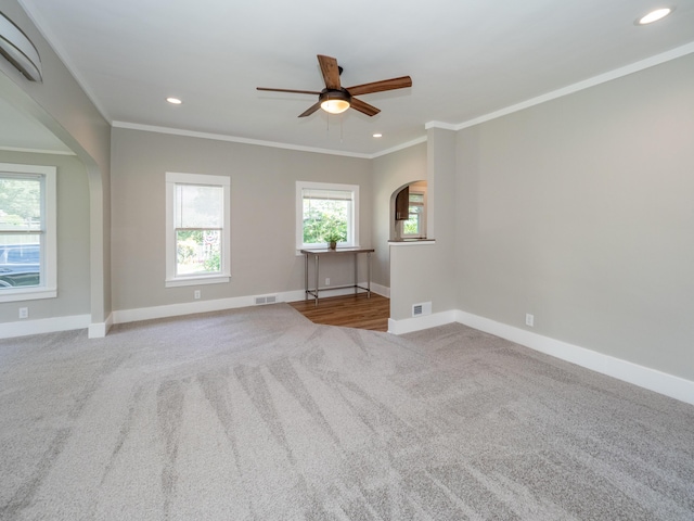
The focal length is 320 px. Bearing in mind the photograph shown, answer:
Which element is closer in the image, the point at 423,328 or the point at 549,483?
the point at 549,483

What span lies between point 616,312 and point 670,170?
122 cm

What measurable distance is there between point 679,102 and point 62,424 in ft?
16.6

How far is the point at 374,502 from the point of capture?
5.19ft

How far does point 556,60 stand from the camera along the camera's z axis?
8.70 ft

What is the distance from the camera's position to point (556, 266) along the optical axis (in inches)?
131

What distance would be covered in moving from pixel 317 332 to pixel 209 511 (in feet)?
8.41

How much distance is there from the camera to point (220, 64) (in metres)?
2.73

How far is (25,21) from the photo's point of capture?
6.67 feet

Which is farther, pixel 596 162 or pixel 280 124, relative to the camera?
pixel 280 124

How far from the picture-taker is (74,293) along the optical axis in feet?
13.9

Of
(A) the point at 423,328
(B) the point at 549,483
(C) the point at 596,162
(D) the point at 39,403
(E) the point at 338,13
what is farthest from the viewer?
(A) the point at 423,328

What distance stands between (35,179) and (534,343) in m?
6.30

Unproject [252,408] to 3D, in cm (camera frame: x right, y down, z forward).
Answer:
(-70, 110, 239)

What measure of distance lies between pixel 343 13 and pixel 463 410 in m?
2.85

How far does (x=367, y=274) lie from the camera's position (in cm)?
629

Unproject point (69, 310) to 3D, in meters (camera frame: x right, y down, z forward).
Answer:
(-3.62, 0.66, 4.21)

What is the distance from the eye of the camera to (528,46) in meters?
2.45

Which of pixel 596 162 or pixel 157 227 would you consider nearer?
pixel 596 162

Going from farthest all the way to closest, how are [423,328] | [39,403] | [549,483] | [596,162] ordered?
[423,328], [596,162], [39,403], [549,483]

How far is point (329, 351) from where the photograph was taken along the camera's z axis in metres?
3.49

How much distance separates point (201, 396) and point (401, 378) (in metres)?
1.68

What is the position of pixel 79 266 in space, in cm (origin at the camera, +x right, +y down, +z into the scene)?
(-353, 8, 425)
